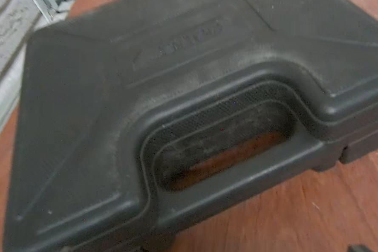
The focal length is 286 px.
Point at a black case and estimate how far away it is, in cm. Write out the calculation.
Pixel: (207, 79)
Edge pixels: (8, 187), (366, 12)
Apparent size = √((366 - 8)² + (187 - 12)²) = 398 px
Actual size ≈ 23.0 cm
Depth = focal length · actual size / apparent size = 286 · 23.0 / 398 = 16.5 cm
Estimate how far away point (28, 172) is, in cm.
15.4
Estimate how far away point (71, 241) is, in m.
0.130
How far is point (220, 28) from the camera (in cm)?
20.5
